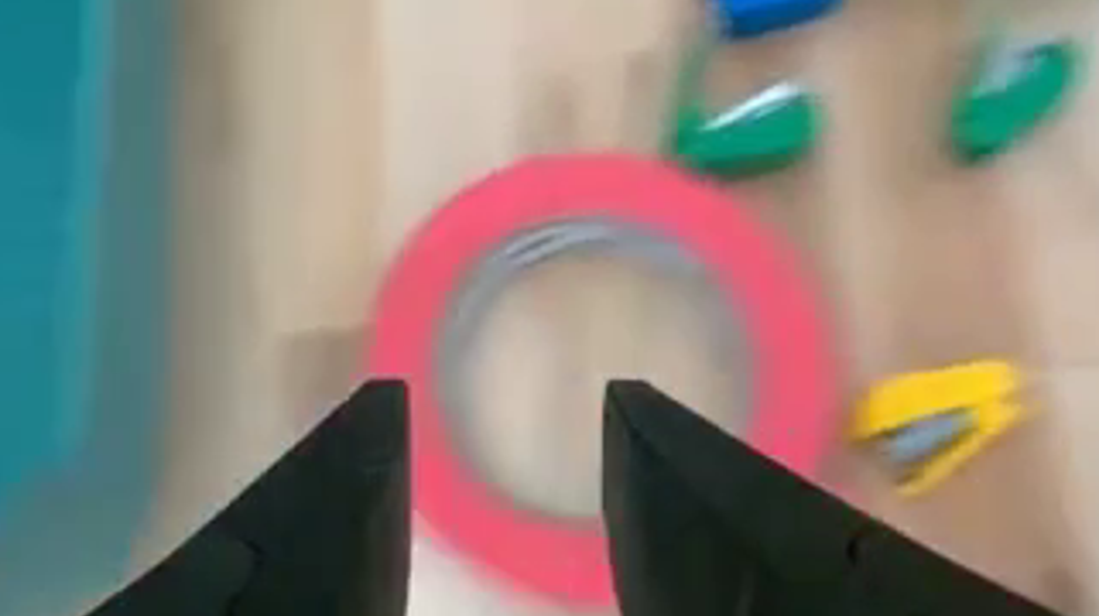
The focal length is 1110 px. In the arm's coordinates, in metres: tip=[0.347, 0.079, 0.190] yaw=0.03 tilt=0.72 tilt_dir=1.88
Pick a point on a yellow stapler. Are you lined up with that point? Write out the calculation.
Yellow stapler: pixel (939, 412)
Where the gripper would land if it went straight down: (629, 553)
Offset right in the image ~ 0.079 m
Offset up in the image ~ 0.032 m
Image right, in the arm's axes = (cos(yaw), sin(yaw)) = (cos(0.03), sin(0.03)) = (1.000, 0.030)
Image up, in the arm's axes = (-sin(yaw), cos(yaw)) = (-0.030, 1.000)
Move = offset right * image right + offset up * image up = 0.079 * (1.000, 0.030) + 0.032 * (-0.030, 1.000) = (0.078, 0.034) m
Goal = tip + move = (0.347, 0.079) + (0.078, 0.034) = (0.425, 0.113) m
Distance to move = sqrt(0.078**2 + 0.034**2) = 0.085 m
Lined up (within 0.02 m)? 0.085 >= 0.02, so no
